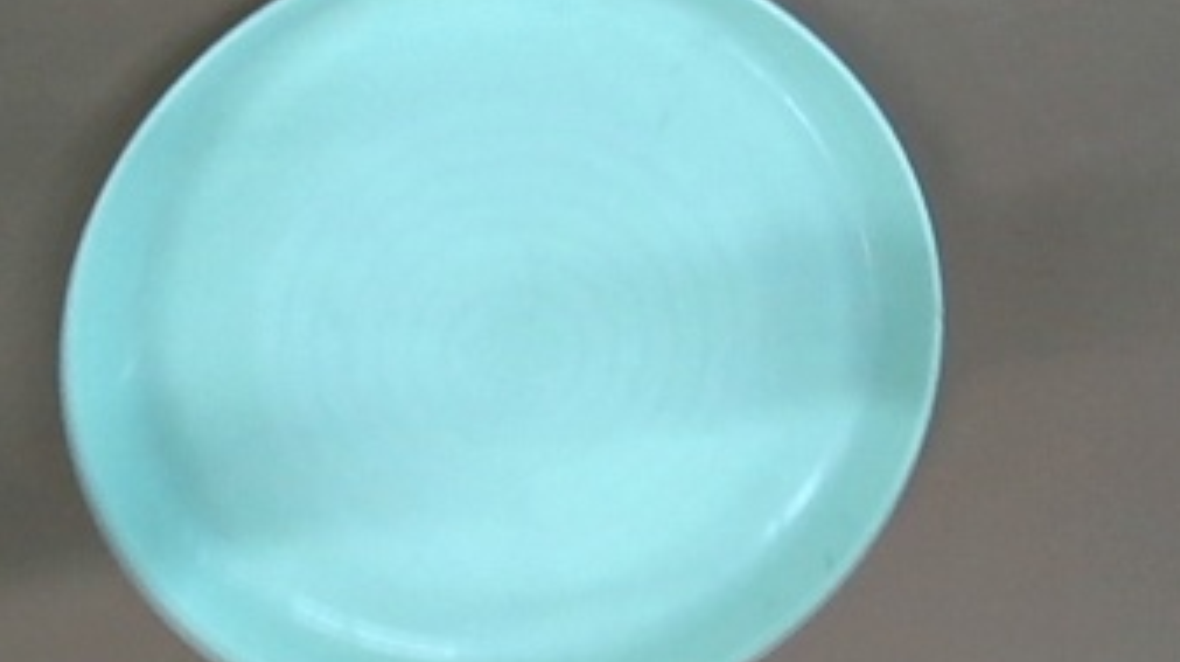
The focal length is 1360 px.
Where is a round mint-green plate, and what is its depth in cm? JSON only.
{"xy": [498, 348], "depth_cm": 30.0}
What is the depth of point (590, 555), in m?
0.33
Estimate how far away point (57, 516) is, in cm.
30.1
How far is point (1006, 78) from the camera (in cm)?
29.2
